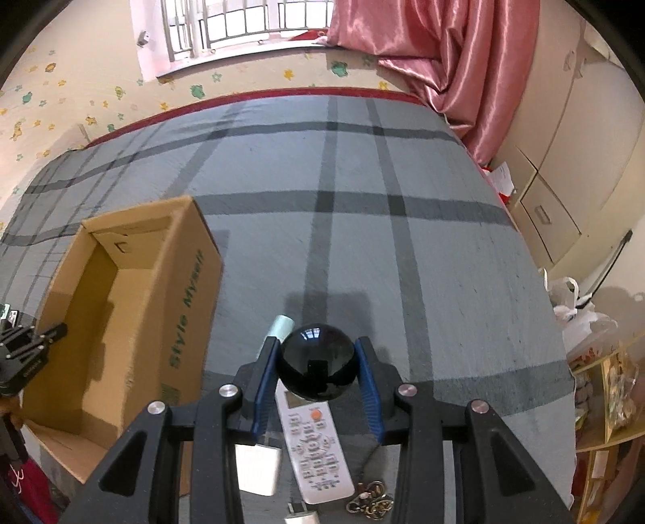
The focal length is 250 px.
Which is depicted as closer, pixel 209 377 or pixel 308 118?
pixel 209 377

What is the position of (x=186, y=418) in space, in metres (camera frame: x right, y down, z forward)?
(-0.045, 0.047, 0.065)

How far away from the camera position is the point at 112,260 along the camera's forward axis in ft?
0.981

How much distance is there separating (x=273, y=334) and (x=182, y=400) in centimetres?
11.6

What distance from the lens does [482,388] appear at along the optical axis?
0.701ft

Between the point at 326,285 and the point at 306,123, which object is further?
the point at 306,123

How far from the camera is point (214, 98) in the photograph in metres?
0.910

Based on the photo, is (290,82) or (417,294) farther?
(290,82)

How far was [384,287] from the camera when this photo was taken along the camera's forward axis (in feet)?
0.965

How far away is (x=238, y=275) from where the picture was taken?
309 mm

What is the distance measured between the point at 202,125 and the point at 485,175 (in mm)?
789

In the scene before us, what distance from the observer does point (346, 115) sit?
568 mm

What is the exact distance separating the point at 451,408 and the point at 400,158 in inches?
19.90

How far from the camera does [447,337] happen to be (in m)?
0.253

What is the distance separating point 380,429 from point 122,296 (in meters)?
0.392

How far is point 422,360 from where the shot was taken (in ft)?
0.789

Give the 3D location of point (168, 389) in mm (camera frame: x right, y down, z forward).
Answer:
(-127, 93, 167)

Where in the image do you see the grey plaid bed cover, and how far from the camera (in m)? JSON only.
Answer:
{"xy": [403, 250], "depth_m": 0.325}
